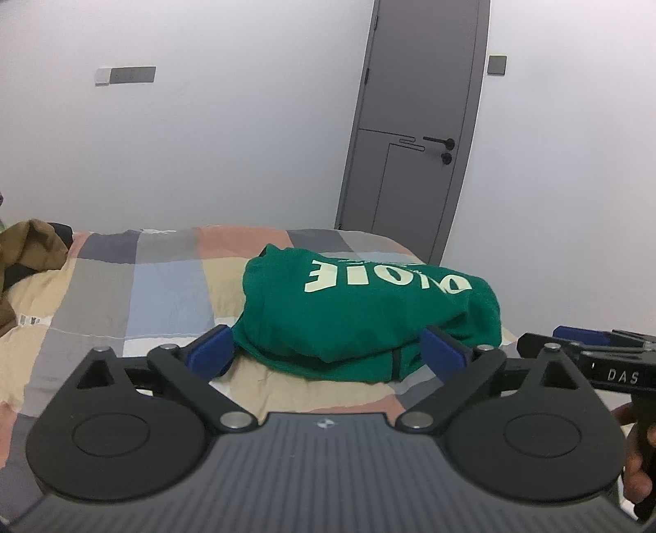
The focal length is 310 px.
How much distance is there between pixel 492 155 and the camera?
3.475ft

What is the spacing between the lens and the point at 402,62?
1374 mm

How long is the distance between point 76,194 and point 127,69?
2.487 feet

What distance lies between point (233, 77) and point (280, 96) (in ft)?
0.98

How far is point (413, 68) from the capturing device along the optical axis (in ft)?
4.33

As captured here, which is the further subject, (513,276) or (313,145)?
(313,145)

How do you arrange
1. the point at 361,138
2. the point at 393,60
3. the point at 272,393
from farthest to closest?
1. the point at 361,138
2. the point at 393,60
3. the point at 272,393

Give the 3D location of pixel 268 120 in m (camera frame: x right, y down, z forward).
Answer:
(-0.339, -0.829, 1.613)

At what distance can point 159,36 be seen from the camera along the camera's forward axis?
1084mm

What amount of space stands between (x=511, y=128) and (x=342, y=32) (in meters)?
1.20

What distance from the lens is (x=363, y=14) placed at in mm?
1441

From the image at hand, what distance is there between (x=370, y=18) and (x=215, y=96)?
110.3 cm

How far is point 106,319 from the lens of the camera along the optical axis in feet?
1.58

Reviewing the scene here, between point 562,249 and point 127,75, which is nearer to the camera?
point 562,249

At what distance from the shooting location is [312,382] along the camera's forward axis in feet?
1.52

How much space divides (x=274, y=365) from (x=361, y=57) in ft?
6.18

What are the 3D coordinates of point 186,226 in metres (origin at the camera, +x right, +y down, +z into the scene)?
(-0.862, -0.226, 1.726)

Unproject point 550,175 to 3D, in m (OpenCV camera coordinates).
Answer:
(0.810, -0.319, 0.854)

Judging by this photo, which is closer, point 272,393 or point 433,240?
point 272,393

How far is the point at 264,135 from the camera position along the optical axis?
165.2cm

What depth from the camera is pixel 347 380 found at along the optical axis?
475mm

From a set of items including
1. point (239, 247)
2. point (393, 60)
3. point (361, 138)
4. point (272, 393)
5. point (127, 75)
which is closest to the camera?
point (272, 393)

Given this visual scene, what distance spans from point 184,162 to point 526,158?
5.521ft
